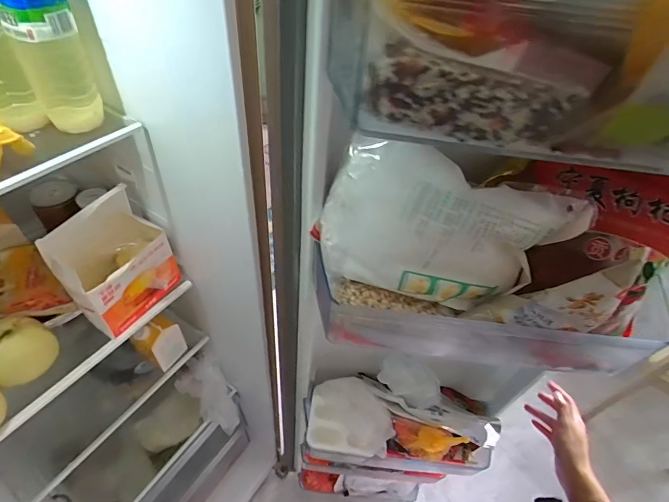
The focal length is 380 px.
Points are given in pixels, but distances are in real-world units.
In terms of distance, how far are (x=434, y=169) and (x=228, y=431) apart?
87.0 centimetres

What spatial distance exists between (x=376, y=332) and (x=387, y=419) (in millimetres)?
390

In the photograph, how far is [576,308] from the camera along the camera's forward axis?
0.327 meters

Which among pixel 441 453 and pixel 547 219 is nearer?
pixel 547 219

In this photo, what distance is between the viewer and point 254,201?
0.488m

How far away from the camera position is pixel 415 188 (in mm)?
318

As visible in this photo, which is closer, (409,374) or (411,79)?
(411,79)

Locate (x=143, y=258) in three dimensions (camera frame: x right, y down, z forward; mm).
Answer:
(-306, 12, 608)

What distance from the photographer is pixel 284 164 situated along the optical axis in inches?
15.53

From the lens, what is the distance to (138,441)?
3.331 ft

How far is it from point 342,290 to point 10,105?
42.3cm

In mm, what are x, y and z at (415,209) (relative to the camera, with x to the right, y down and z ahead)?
(68, -35, 319)

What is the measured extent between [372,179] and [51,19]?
36.0cm

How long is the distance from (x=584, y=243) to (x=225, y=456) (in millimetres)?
1220

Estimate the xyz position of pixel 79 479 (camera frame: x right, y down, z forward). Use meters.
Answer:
(-0.606, 0.543, 0.899)

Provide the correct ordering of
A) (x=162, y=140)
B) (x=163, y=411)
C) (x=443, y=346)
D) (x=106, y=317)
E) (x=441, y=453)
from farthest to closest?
(x=163, y=411) > (x=441, y=453) > (x=106, y=317) > (x=162, y=140) > (x=443, y=346)

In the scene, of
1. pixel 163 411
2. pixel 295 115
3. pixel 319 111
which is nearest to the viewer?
pixel 319 111

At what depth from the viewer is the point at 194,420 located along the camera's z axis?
3.596ft

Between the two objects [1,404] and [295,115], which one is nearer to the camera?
[295,115]

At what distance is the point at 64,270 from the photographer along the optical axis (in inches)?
20.65

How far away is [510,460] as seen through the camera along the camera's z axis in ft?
4.617

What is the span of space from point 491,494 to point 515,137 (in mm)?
1566

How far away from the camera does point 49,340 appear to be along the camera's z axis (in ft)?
1.878
